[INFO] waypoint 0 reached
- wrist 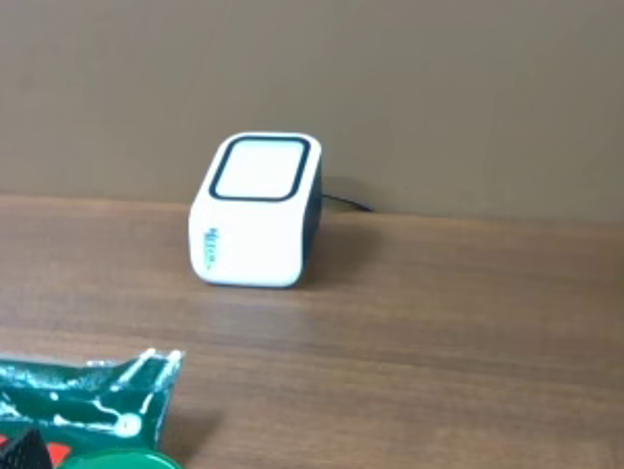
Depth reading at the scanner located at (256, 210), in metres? 0.519 m
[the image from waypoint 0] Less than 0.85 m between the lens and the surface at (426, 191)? yes
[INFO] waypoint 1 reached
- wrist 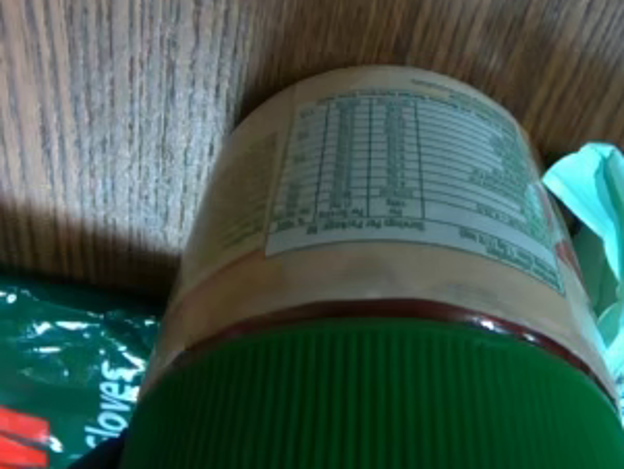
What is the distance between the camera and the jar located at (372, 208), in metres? 0.085 m
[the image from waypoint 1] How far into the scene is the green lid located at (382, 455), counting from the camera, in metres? 0.062 m
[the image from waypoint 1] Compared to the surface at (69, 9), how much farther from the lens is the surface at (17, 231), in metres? 0.036 m
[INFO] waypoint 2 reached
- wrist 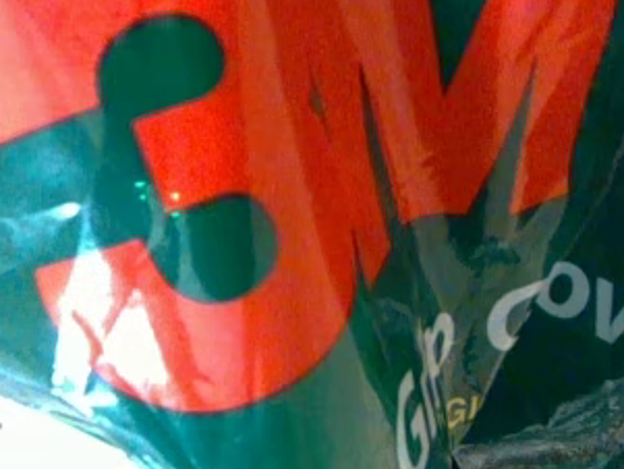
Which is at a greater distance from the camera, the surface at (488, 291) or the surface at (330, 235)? the surface at (488, 291)
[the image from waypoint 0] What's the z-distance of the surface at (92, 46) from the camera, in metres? 0.653 m
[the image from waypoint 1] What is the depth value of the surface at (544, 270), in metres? 0.085 m
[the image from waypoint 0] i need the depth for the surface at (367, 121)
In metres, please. 0.614 m
